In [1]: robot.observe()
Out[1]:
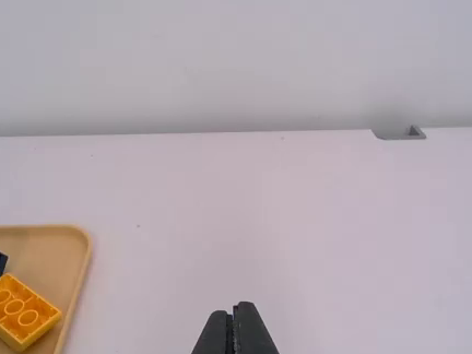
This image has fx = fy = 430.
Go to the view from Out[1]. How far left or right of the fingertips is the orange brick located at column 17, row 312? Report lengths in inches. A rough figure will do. 6 inches left
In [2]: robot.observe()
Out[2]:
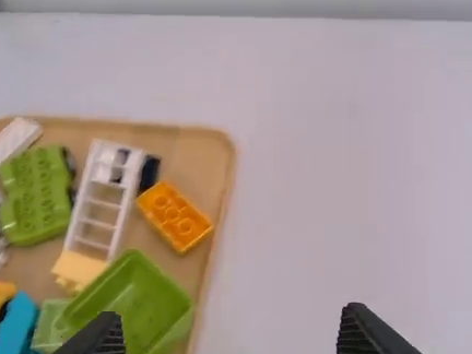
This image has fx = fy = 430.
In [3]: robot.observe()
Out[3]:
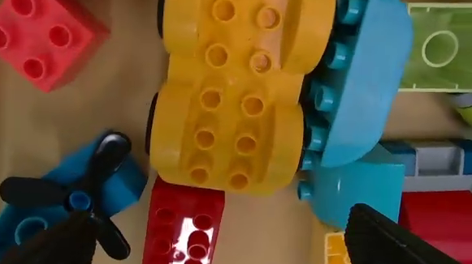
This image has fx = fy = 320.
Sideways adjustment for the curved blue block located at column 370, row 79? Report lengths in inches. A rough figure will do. 2 inches right
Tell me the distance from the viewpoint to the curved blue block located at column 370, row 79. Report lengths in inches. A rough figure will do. 4 inches
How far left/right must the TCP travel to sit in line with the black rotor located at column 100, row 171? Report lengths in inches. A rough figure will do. 2 inches left
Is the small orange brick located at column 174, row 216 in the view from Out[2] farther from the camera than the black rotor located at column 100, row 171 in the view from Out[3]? yes
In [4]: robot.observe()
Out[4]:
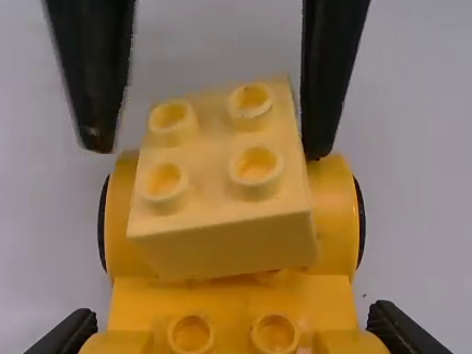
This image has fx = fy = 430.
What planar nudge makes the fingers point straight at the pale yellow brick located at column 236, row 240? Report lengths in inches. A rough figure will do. 0 inches right and 1 inch up
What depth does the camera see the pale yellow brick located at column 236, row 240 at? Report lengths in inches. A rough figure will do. 3 inches
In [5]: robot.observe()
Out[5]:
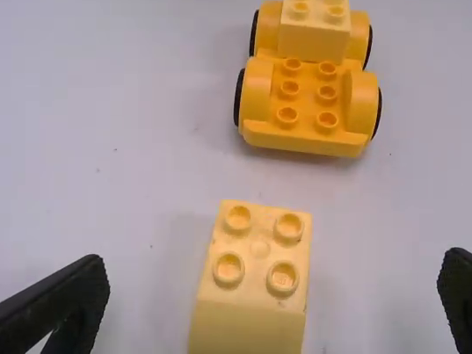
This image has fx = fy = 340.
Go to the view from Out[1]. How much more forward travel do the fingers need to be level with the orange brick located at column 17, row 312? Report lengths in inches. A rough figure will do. 6 inches
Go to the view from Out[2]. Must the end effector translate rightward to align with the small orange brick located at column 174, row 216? no
